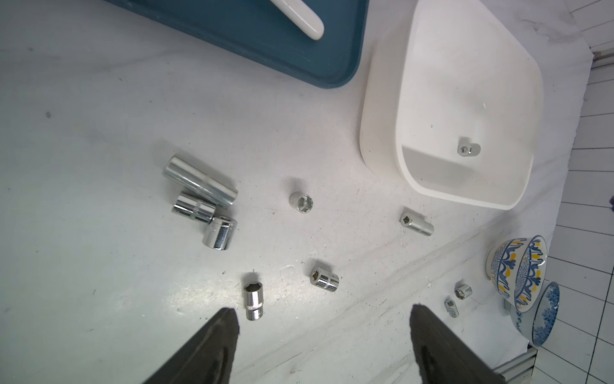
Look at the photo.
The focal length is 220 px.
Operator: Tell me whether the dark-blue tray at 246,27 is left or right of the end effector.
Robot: left
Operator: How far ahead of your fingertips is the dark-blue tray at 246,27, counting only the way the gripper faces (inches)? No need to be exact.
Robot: 5
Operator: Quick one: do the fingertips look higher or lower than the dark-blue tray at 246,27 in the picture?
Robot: lower
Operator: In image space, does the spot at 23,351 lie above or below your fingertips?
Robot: below
